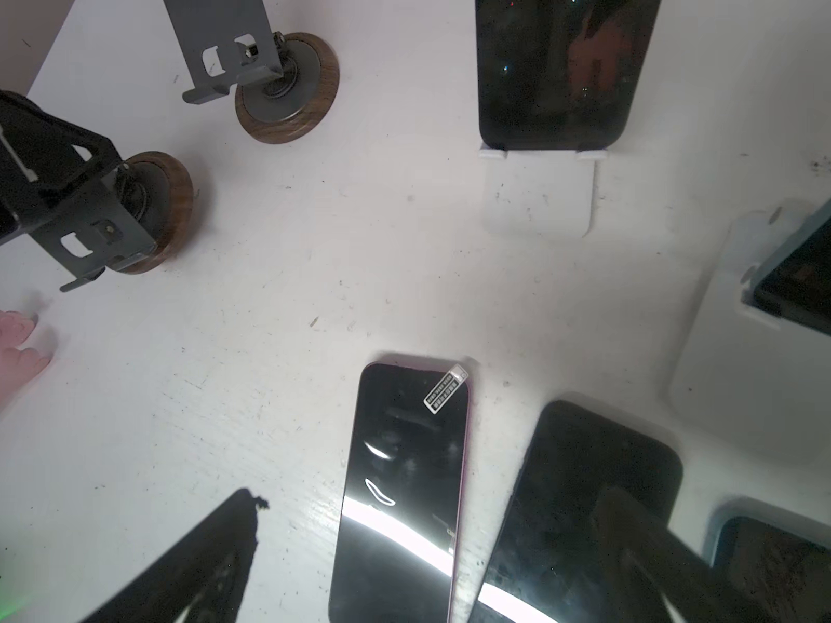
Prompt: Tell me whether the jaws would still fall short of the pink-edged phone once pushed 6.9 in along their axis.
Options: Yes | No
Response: No

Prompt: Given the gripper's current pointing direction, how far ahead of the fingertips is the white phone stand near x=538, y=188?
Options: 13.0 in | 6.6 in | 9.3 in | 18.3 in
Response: 6.6 in

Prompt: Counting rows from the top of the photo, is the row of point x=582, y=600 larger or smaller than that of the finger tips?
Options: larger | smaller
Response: larger

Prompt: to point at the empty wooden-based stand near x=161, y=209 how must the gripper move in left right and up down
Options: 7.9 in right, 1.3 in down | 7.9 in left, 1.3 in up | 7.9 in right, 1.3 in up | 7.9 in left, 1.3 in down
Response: 7.9 in left, 1.3 in up

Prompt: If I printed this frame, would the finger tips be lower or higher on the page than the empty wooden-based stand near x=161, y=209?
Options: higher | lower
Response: lower

